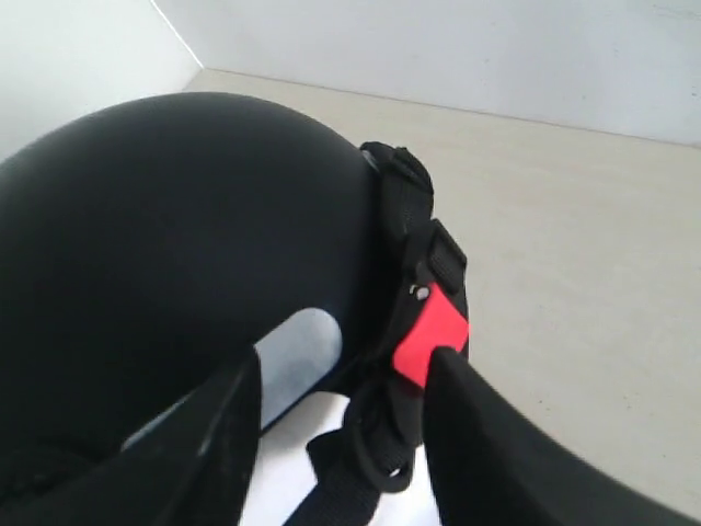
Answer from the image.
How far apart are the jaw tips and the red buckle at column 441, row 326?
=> 47 millimeters
